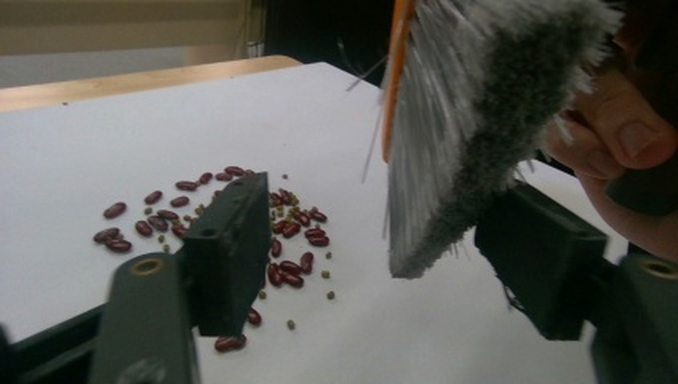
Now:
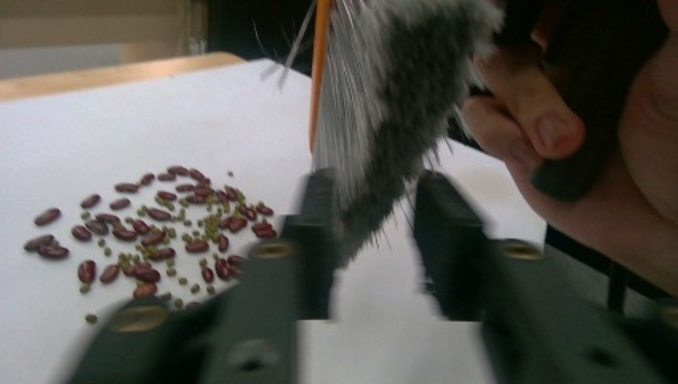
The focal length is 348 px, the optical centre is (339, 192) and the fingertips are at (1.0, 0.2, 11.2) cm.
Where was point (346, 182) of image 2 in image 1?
[430, 192]
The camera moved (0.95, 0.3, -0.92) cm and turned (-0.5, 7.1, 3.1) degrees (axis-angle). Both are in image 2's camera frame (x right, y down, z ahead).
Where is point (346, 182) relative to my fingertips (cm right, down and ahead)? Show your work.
Match in image 1: (430, 192)
Lens distortion: small
Without the rotation = (430, 192) rotated by (0.5, -7.1, -3.1) degrees = (385, 185)
Shift in x = 385 - 346 = 39 px
Pixels from centre = 385 - 339 = 46 px
Depth = (focal length × move right - pixels from centre × move ahead) / shift = (348 × 0.95 - 46 × (-0.92)) / 39 = (330.6 - (-42.32)) / 39 = 372.92 / 39 = 9.6 cm
Right of the camera = (x - centre x) × depth / focal length = (346 - 339) × 9.6 / 348 = 0.2 cm
Down from the camera = (y - centre y) × depth / focal length = (182 - 192) × 9.6 / 348 = -0.3 cm
Offset = (right, down, depth) - fingertips = (0.2, -0.3, 9.6) - (1.0, 0.2, 11.2) = (-0.8, -0.5, -1.6) cm
Would the fingertips close on that exact spot? yes
